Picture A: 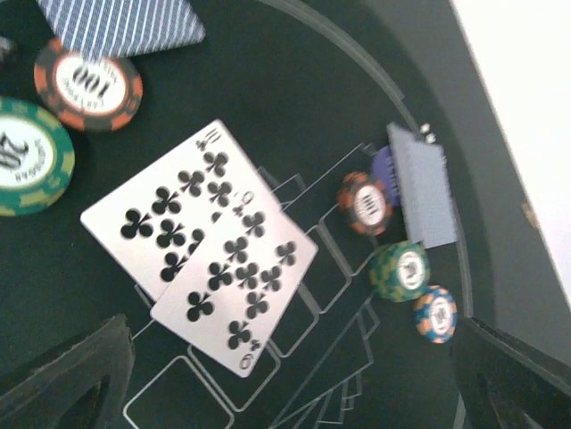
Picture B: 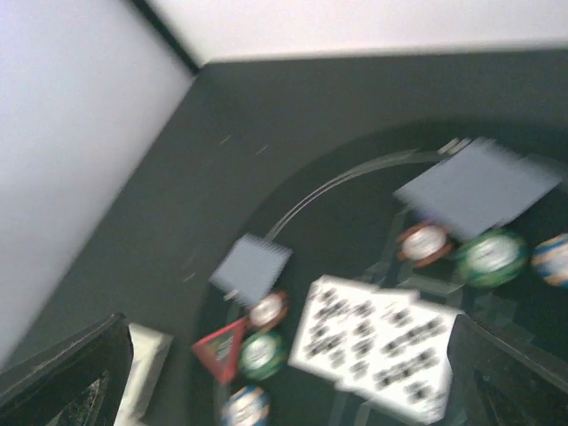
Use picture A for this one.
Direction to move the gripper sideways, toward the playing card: left.
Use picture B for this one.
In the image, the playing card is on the right.
